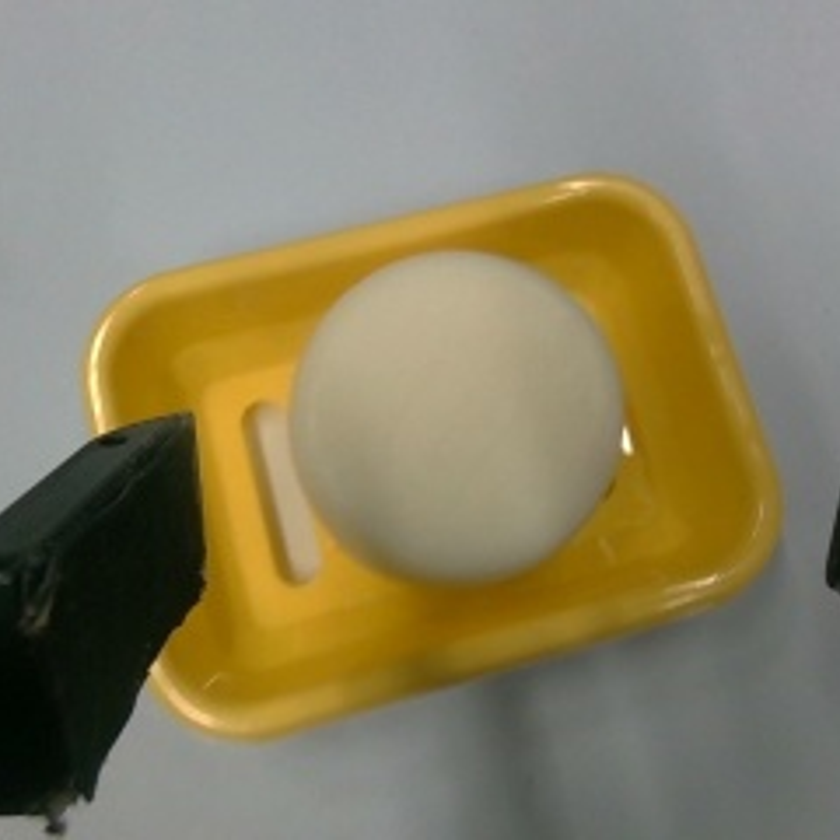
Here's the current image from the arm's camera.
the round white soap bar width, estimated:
0.061 meters
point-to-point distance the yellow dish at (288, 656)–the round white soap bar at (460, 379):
0.069 meters
